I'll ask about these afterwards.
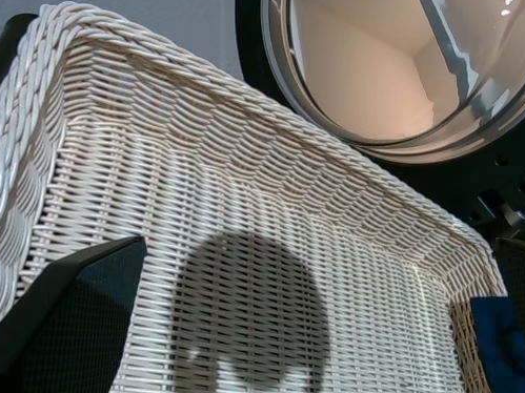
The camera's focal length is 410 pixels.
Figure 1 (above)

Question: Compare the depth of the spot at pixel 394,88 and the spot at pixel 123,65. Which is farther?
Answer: the spot at pixel 394,88

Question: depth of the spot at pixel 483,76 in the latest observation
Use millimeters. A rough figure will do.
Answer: 335 mm

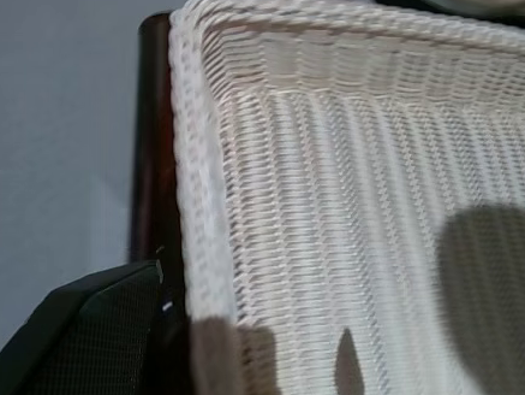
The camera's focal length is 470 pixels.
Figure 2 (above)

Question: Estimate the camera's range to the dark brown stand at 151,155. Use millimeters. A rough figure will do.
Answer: 314 mm

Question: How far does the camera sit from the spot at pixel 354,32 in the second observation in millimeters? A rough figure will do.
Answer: 318 mm

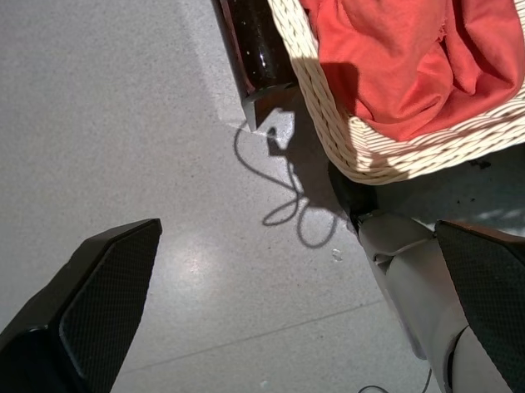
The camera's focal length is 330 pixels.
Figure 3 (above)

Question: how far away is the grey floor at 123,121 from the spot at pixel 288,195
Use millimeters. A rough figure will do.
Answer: 332 mm

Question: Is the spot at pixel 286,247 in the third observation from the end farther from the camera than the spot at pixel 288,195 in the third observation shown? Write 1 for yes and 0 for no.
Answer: 0

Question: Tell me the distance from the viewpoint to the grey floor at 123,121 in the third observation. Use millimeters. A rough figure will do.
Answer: 603 mm

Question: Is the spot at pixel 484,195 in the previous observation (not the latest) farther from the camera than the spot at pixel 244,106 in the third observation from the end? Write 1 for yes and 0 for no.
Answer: 1

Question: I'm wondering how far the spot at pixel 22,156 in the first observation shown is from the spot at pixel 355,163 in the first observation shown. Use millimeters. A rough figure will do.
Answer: 236 mm

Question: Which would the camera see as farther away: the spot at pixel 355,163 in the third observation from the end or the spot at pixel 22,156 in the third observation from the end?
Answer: the spot at pixel 355,163 in the third observation from the end

